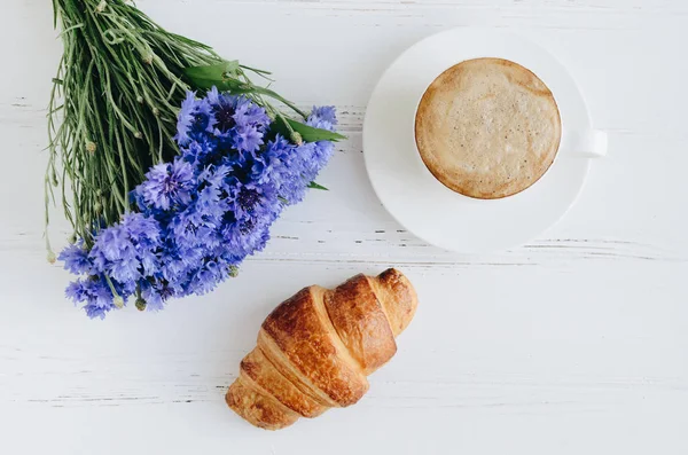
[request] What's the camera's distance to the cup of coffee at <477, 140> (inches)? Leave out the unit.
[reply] 25.0
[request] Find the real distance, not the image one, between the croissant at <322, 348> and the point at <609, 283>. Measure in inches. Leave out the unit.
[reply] 8.5
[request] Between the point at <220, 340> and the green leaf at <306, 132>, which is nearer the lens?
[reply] green leaf at <306, 132>
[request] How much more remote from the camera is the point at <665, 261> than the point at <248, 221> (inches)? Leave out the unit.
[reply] 5.1
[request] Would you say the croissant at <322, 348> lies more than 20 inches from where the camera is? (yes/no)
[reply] Yes
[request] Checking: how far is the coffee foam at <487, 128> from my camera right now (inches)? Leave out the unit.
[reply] 25.0
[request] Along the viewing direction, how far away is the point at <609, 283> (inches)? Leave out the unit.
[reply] 28.5
